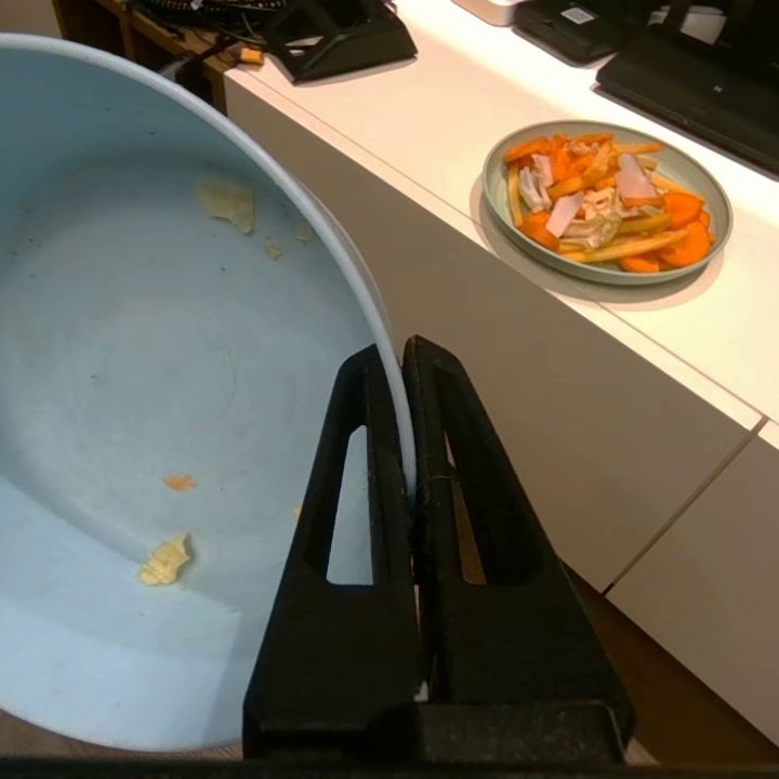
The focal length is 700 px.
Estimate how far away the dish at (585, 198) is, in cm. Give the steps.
Physical size ≈ 19.6 cm
Edge pixels: (483, 176), (728, 230)
Size in the image = sqrt((728 - 483)^2 + (230 - 176)^2) = 251 px
Distance from the camera = focal length * physical size / size in the image = 700 * 19.6 / 251 = 54.7 cm
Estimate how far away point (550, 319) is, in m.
0.544
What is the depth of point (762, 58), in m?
0.675
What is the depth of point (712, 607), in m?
0.587
